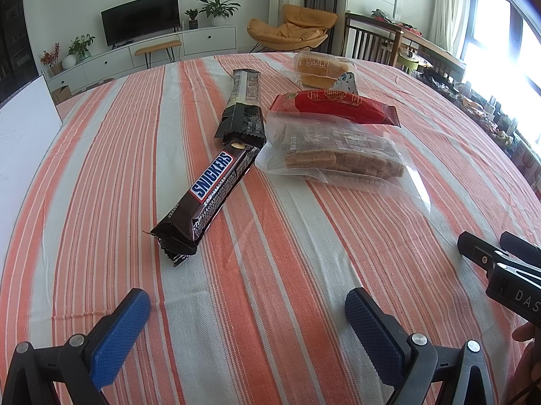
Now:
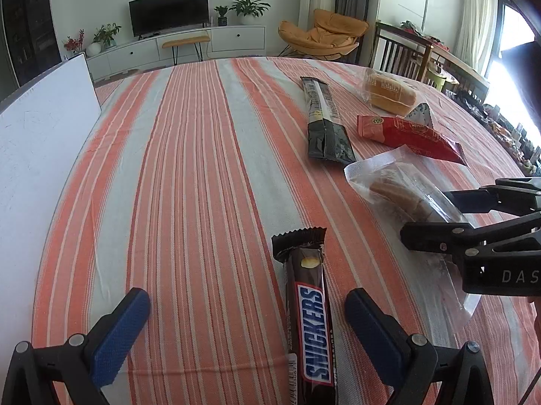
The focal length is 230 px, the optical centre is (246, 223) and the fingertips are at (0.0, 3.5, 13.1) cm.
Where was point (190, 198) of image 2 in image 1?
[109, 189]
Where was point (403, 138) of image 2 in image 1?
[320, 107]
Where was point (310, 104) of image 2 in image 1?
[232, 92]
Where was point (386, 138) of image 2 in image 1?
[300, 110]
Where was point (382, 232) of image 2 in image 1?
[273, 196]
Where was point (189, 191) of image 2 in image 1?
[109, 183]
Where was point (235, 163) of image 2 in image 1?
[149, 153]
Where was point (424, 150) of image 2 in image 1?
[347, 116]
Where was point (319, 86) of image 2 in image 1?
[246, 75]
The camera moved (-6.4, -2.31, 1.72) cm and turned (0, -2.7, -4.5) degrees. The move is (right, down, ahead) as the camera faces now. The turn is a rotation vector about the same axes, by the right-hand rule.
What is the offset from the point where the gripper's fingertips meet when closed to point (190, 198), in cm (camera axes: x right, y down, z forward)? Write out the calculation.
Match in image 1: (109, 189)
Lens distortion: too large to triangulate
Depth by eye ≈ 15.2 cm
Right of the camera = (x − centre x) × depth / focal length = (190 − 246) × 15.2 / 230 = -3.7 cm
Down from the camera = (y − centre y) × depth / focal length = (198 − 223) × 15.2 / 230 = -1.7 cm
From the fingertips = (right, down, depth) − fingertips = (-3.7, -1.7, 15.2) − (0.0, 3.5, 13.1) = (-3.7, -5.2, 2.1) cm
Is that point where the fingertips would close? no
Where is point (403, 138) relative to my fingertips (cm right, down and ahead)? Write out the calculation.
Match in image 1: (320, 107)
Lens distortion: too large to triangulate
Depth by eye ≈ 17.6 cm
Right of the camera ≈ 15.5 cm
Down from the camera ≈ -8.5 cm
From the fingertips = (right, down, depth) − fingertips = (15.5, -8.5, 17.6) − (0.0, 3.5, 13.1) = (15.5, -12.0, 4.5) cm
Is that point where the fingertips would close? no
